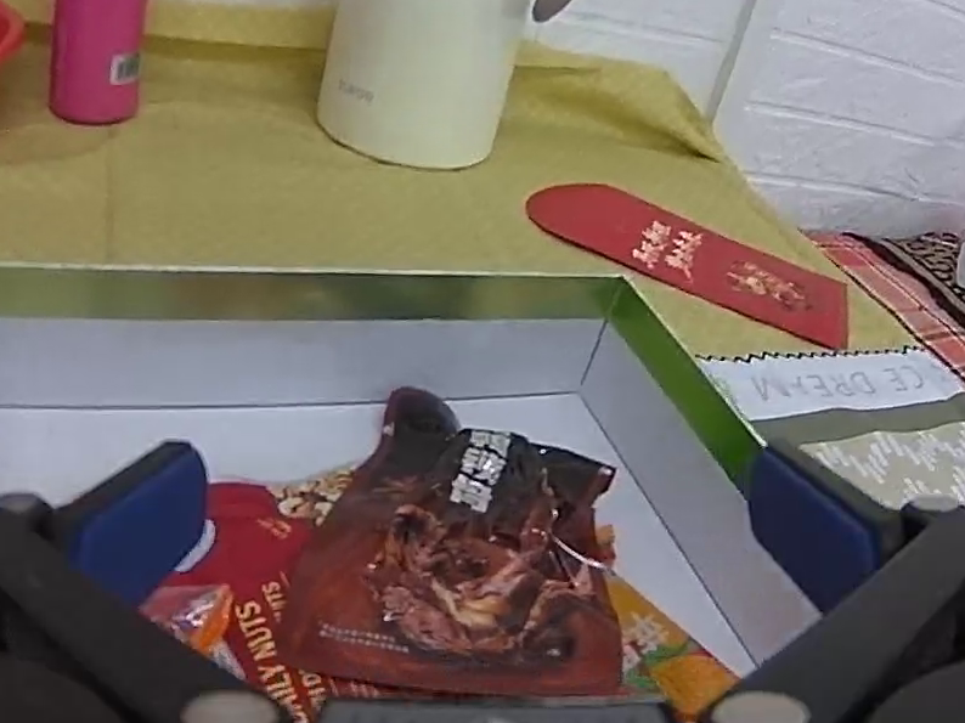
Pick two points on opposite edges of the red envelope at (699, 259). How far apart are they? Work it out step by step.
True span ≈ 22.6 cm
Edge pixels: (537, 193), (847, 321)
Apparent span = √((847 - 537)² + (321 - 193)²) = 335 px
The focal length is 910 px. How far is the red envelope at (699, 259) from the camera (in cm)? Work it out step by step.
Depth = focal length × true span / apparent span = 910 × 22.6 / 335 = 61.4 cm
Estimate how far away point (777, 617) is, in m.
0.296
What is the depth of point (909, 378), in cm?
51.8
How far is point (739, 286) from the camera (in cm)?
56.8
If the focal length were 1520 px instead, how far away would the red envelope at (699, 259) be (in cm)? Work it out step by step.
Depth = focal length × true span / apparent span = 1520 × 22.6 / 335 = 102.5 cm
